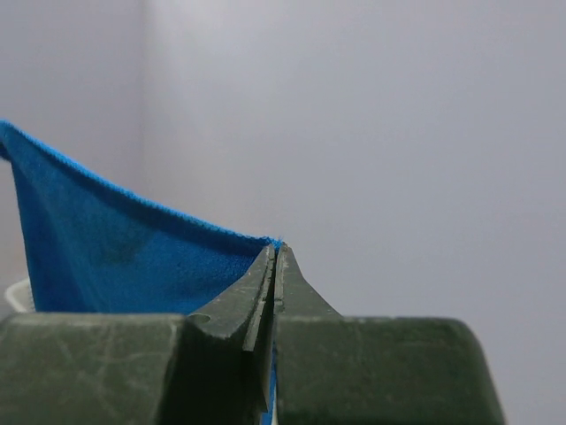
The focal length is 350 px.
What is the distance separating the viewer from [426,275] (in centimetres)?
61.7

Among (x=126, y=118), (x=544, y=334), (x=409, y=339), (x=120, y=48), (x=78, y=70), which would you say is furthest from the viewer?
(x=126, y=118)

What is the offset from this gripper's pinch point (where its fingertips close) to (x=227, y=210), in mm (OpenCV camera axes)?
(-147, -20, 706)

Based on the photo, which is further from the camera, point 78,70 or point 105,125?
point 105,125

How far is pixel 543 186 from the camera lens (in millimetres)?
493

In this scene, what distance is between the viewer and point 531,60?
18.52 inches

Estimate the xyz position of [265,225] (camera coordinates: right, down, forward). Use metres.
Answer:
(-0.055, 0.033, 0.796)

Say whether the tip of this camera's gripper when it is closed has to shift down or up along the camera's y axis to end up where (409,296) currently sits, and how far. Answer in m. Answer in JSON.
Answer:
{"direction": "down", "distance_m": 0.140}

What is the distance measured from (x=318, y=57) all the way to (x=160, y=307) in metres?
0.56

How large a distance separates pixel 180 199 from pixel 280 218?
13.15 inches

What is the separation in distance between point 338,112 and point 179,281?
0.52 m

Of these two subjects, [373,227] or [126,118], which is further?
[126,118]

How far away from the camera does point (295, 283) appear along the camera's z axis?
0.10 metres

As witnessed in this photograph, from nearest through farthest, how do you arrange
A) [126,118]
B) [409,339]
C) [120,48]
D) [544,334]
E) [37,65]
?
[409,339], [544,334], [37,65], [120,48], [126,118]

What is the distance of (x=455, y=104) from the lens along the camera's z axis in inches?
20.89

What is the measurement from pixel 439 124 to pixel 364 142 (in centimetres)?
12.7

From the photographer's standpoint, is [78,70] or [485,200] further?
[78,70]

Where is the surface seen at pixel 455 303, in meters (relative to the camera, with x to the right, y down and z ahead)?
(0.288, 0.161, 0.602)

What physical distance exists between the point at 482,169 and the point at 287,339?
58.4cm

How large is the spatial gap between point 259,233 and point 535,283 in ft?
1.75

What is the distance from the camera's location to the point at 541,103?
0.47 meters

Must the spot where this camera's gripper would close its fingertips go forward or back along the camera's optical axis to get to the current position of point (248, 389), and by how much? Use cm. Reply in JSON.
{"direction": "back", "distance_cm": 8.5}

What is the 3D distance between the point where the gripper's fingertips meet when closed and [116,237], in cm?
12.2

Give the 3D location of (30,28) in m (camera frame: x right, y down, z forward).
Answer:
(-0.519, -0.364, 0.690)

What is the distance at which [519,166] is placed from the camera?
50.3 centimetres

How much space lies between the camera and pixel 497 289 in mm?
558

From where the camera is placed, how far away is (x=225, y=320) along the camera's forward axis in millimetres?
72
